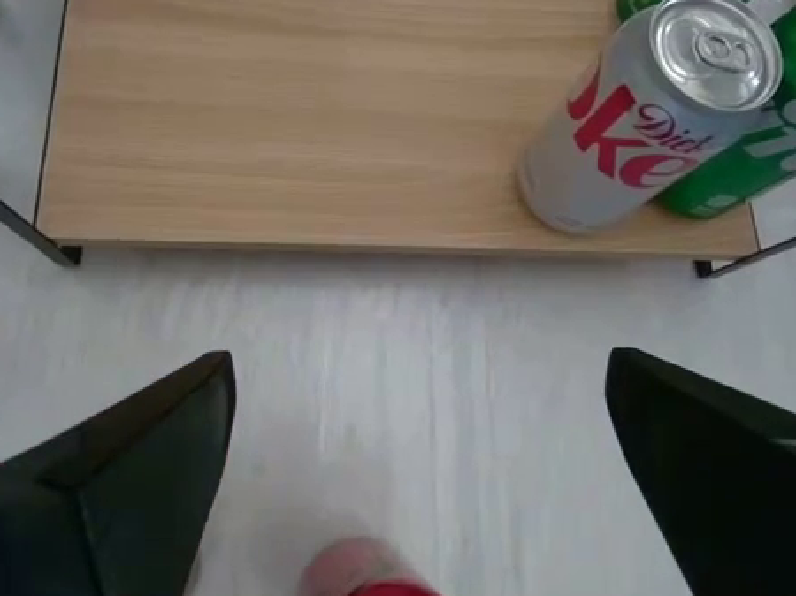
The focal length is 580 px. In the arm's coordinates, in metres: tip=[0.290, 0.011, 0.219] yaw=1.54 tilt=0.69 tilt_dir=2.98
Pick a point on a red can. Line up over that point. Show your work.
Red can: at (358, 575)
Where the gripper would land: (339, 447)
Offset right in the picture ≈ 0.003 m
Offset up in the picture ≈ -0.053 m
Picture right, in the arm's axes = (cos(yaw), sin(yaw)) = (cos(1.54), sin(1.54)) = (0.031, 1.000)
Picture up, in the arm's axes = (-sin(yaw), cos(yaw)) = (-1.000, 0.031)
Move = offset right · picture right + offset up · picture up = 0.003 · (0.031, 1.000) + (-0.053) · (-1.000, 0.031) = (0.053, 0.001) m
Target = tip + move = (0.290, 0.011) + (0.053, 0.001) = (0.343, 0.012) m
Length of the move = √(0.053² + 0.001²) = 0.053 m
Lined up before moving (within 0.02 m)? 0.053 ≥ 0.02, so no
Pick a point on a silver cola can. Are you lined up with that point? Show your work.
Silver cola can: at (676, 87)
Where the gripper would land: (339, 447)
Offset right in the picture ≈ 0.109 m
Offset up in the picture ≈ 0.119 m
Picture right, in the arm's axes = (cos(yaw), sin(yaw)) = (cos(1.54), sin(1.54)) = (0.031, 1.000)
Picture up, in the arm's axes = (-sin(yaw), cos(yaw)) = (-1.000, 0.031)
Move = offset right · picture right + offset up · picture up = 0.109 · (0.031, 1.000) + 0.119 · (-1.000, 0.031) = (-0.116, 0.113) m
Target = tip + move = (0.290, 0.011) + (-0.116, 0.113) = (0.174, 0.124) m
Length of the move = √((-0.116)² + 0.113²) = 0.162 m
Lined up (within 0.02 m)? 0.162 ≥ 0.02, so no
